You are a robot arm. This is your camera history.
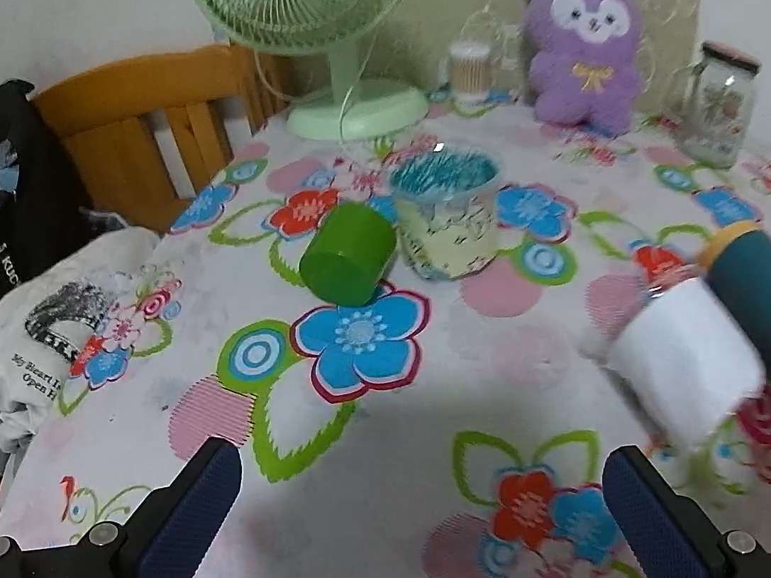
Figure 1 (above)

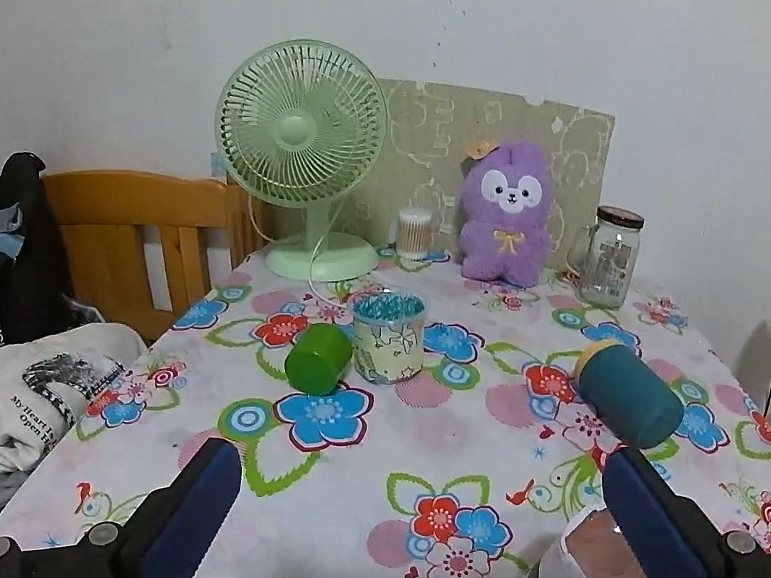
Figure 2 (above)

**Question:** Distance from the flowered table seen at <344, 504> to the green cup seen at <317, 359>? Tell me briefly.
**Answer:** Looks like 13.0 cm.

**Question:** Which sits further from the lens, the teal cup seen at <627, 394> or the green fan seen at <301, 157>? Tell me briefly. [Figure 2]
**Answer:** The green fan is more distant.

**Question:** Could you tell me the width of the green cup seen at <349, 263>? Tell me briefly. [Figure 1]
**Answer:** 4.9 cm

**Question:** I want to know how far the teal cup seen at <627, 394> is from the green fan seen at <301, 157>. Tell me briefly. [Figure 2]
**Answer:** Looks like 43.3 cm.

